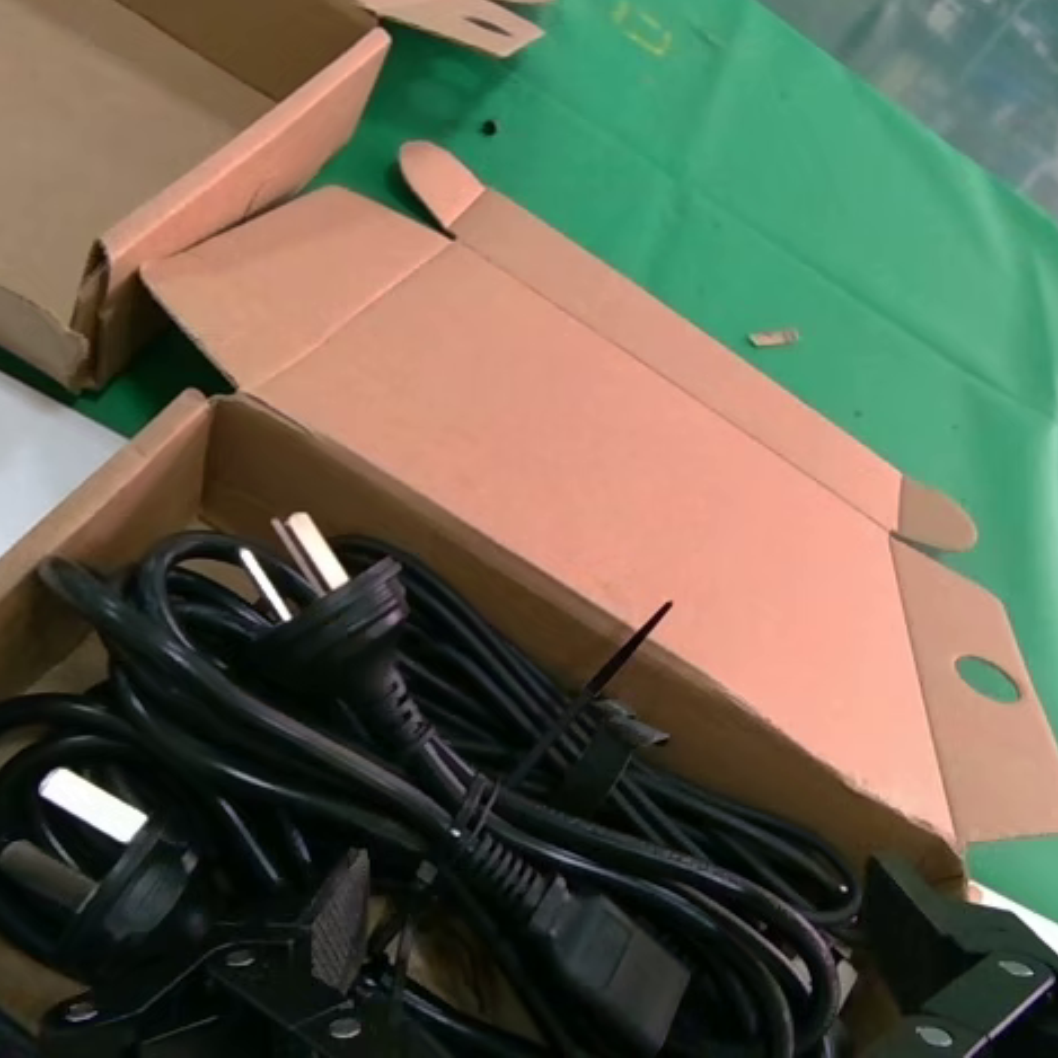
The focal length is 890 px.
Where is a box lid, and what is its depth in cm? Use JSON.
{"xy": [486, 359], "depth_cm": 30.7}
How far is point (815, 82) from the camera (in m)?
0.630
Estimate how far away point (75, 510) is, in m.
0.190
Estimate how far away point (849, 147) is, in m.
0.603
